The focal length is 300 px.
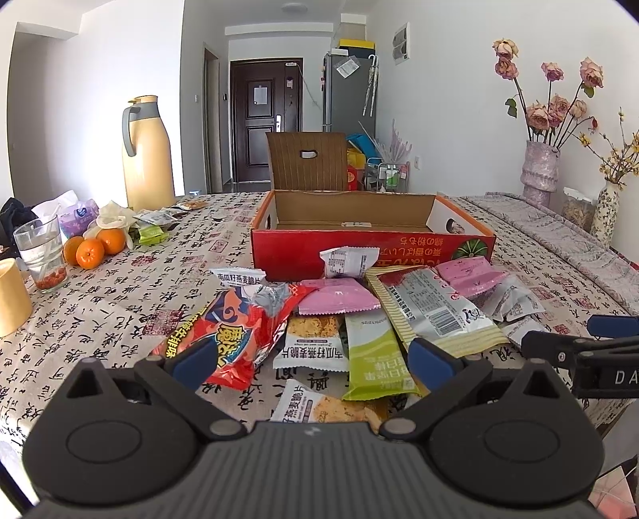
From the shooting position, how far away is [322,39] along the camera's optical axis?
3.74 m

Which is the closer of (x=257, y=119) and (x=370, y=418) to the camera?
(x=370, y=418)

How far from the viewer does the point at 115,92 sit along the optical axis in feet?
6.88

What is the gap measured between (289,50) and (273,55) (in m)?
0.27

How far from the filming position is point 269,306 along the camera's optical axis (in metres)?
0.27

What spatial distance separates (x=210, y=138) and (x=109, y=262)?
372.1cm

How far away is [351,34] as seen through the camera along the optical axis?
2.94 meters

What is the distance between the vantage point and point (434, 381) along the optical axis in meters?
0.11

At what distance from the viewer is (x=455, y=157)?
1.46 m

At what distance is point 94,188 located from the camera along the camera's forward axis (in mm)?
2504

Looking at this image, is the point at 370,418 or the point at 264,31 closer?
the point at 370,418

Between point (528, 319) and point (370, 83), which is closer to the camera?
point (528, 319)

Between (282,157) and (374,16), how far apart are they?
274.1 centimetres

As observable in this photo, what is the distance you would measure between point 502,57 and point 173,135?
8.930 ft

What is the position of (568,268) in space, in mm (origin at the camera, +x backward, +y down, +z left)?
(-425, 1, -493)

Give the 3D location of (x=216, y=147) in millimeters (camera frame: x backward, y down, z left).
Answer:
(-3706, -1640, 1341)

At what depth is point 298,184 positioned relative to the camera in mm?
1331

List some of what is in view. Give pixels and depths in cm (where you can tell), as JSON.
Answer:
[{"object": "open red cardboard box", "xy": [372, 244]}, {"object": "crinkly foil snack packets", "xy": [360, 315], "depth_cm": 28.0}]
